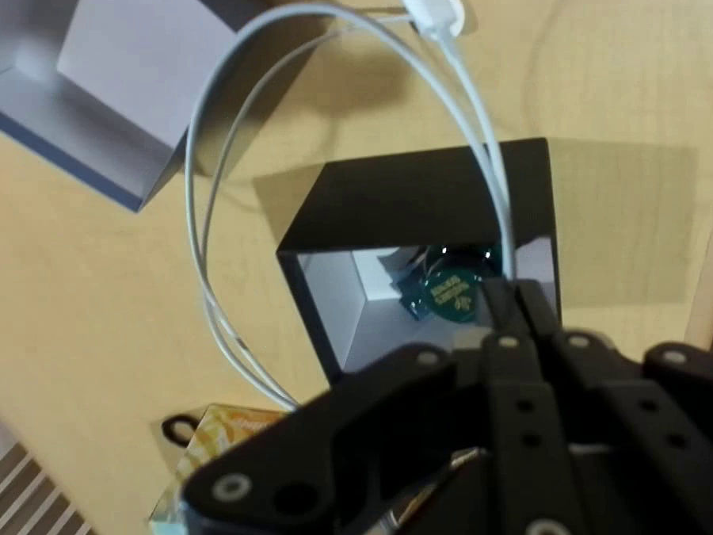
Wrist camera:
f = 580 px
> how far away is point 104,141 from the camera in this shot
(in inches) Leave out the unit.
16.4
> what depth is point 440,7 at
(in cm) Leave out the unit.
14.9
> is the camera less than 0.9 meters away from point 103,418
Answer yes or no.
yes
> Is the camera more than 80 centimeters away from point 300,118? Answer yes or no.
no
